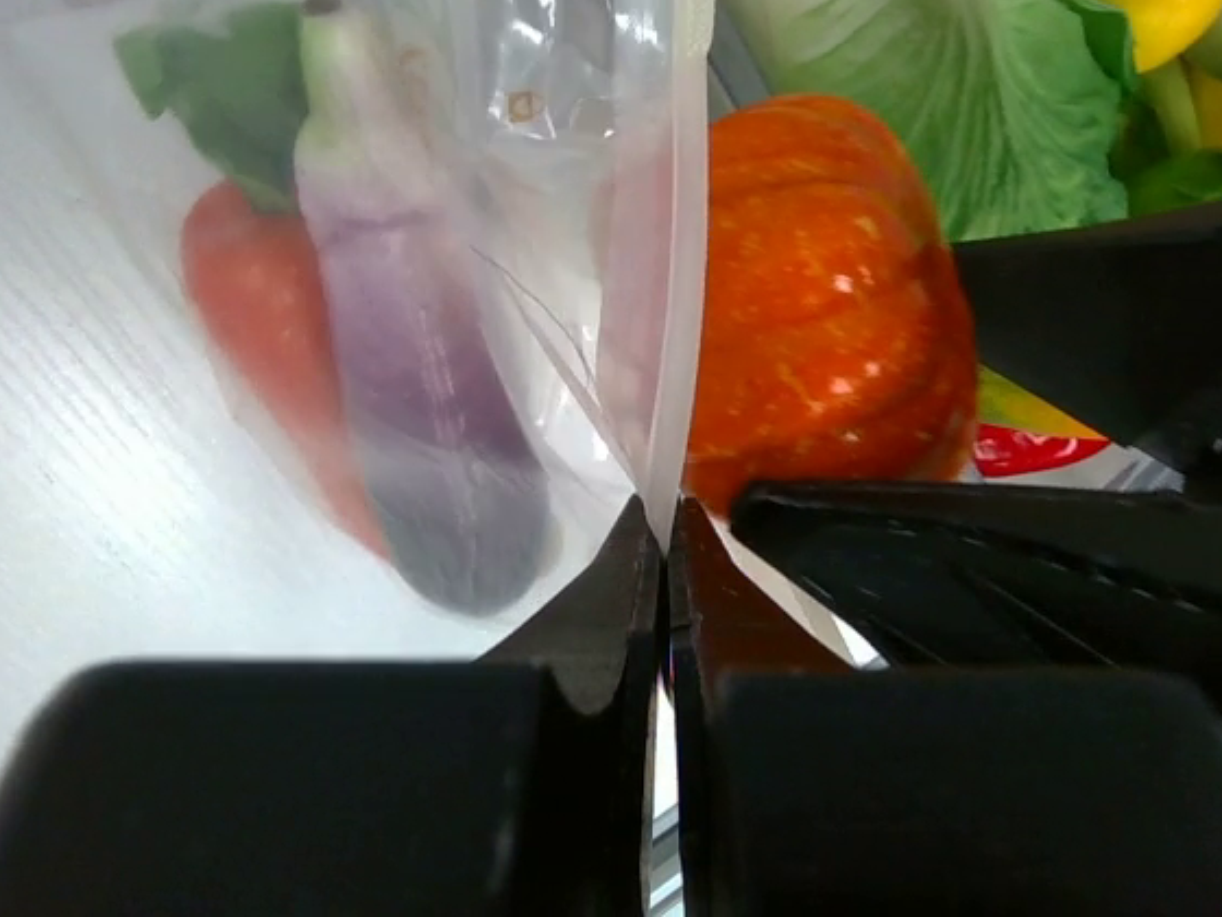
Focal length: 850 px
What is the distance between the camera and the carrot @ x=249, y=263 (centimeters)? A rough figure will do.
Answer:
26
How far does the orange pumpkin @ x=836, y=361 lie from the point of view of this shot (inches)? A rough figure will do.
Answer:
5
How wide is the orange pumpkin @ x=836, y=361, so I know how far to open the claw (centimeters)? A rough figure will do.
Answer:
4
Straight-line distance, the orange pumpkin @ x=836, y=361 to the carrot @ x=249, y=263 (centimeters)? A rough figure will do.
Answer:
20
